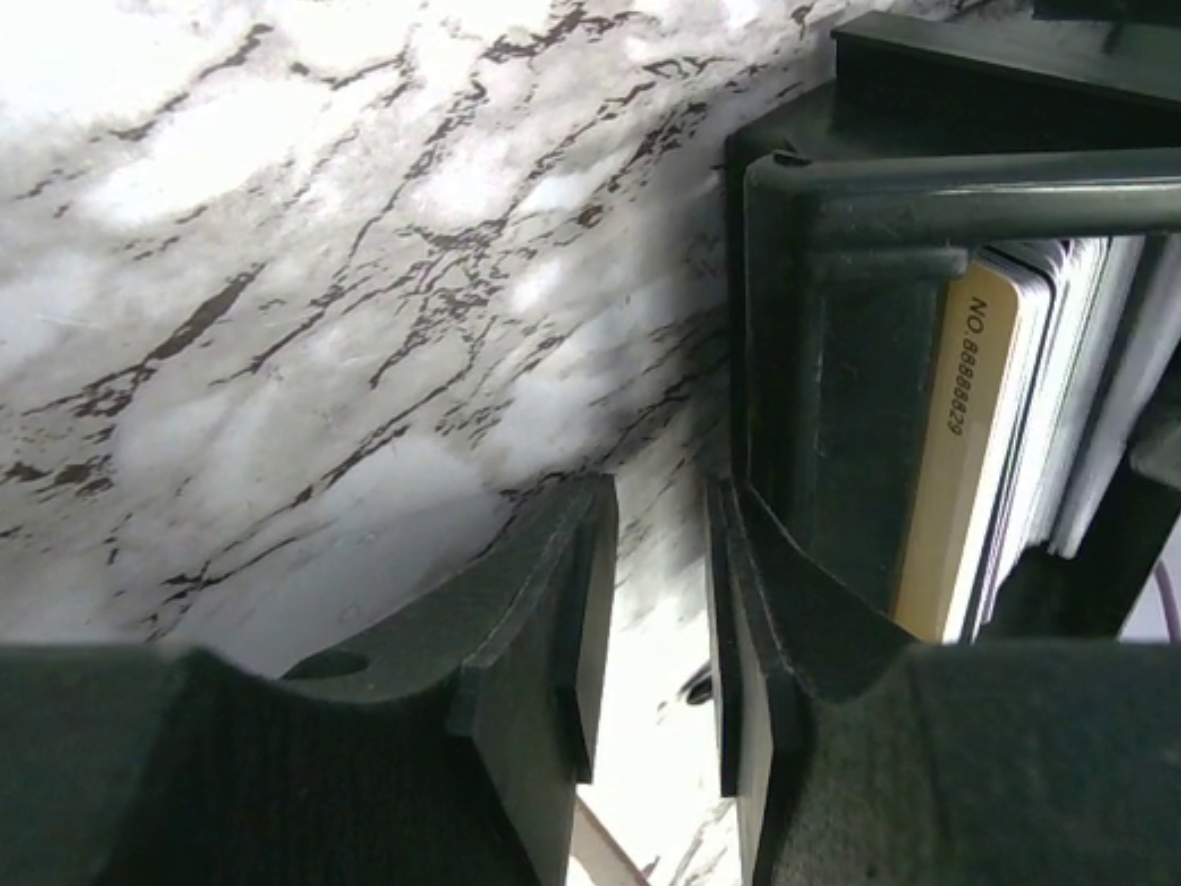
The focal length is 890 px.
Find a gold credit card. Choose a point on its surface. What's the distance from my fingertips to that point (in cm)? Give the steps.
Where the fingertips would meet: pixel (658, 497), depth ~ 14.9 cm
Gold credit card: pixel (996, 307), depth ~ 12.3 cm
Ahead = object depth - fingertip depth = 12.3 - 14.9 = -2.6 cm
Right of the fingertips ~ 4.8 cm
Down from the fingertips ~ -3.0 cm
Distance = sqrt(ahead**2 + right**2 + down**2) = sqrt((-2.6)**2 + 4.8**2 + (-3.0)**2) = 6.2 cm
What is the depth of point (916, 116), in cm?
14.4
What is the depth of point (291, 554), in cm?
10.8
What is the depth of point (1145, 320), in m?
0.153
